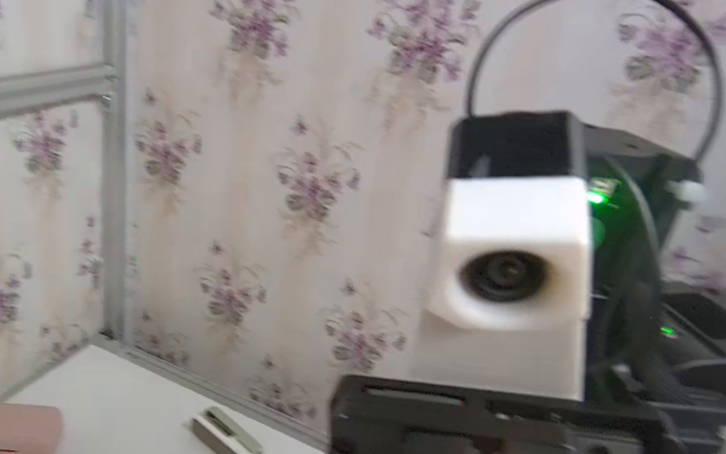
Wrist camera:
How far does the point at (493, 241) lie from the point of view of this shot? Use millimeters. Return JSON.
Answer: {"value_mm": 167}
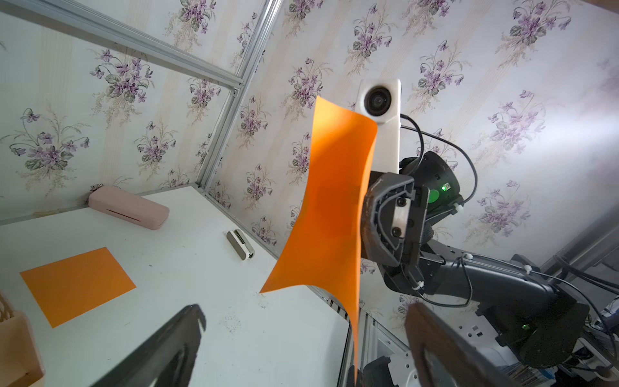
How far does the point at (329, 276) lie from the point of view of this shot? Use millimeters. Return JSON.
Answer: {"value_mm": 132}
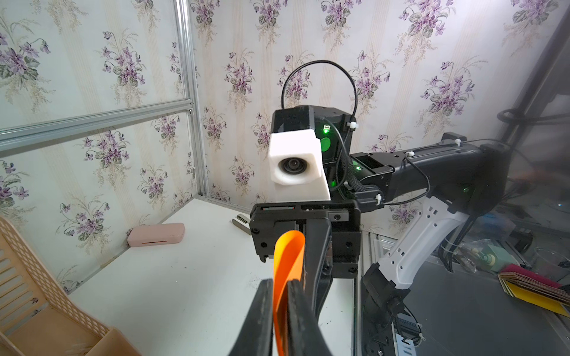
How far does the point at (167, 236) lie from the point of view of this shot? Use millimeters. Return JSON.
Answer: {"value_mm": 673}
